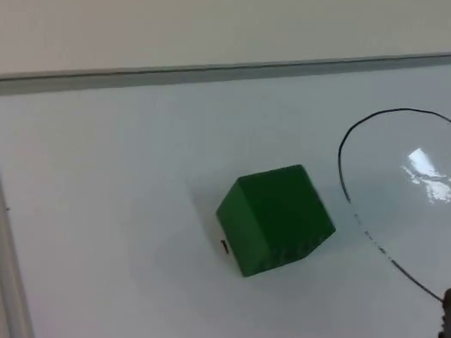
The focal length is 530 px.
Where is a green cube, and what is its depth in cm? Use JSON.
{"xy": [273, 218], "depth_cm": 31.9}
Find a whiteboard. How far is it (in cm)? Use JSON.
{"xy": [117, 175], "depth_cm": 35.5}
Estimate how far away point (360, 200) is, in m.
0.420
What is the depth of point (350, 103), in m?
0.475
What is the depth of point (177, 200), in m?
0.361
